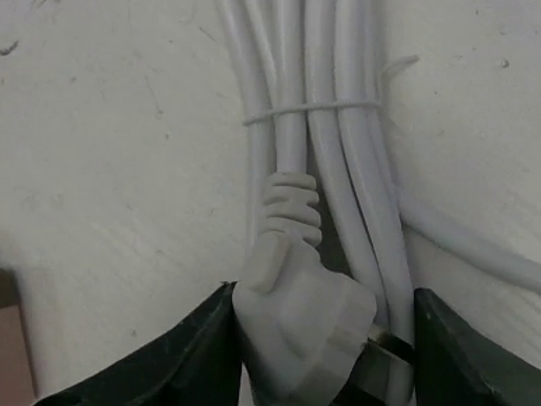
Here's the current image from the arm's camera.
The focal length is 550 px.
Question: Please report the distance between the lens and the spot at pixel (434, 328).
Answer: 10.7 cm

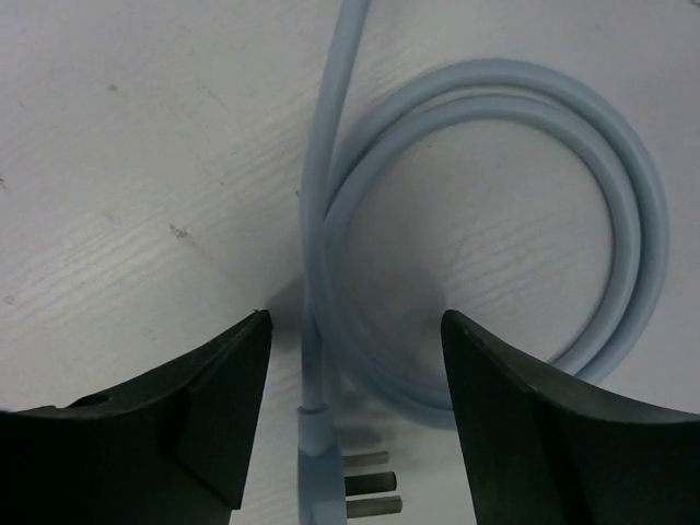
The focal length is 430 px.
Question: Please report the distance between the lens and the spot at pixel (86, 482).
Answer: 5.5 cm

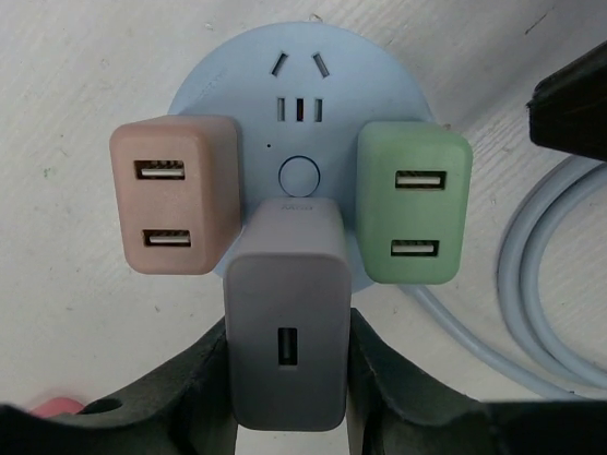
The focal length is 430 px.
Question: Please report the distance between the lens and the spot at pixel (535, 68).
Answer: 16.2 cm

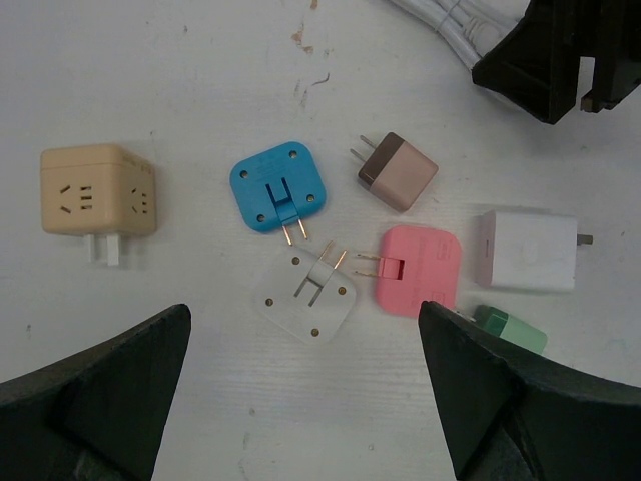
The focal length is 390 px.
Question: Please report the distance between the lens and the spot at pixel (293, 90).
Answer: 30.7 cm

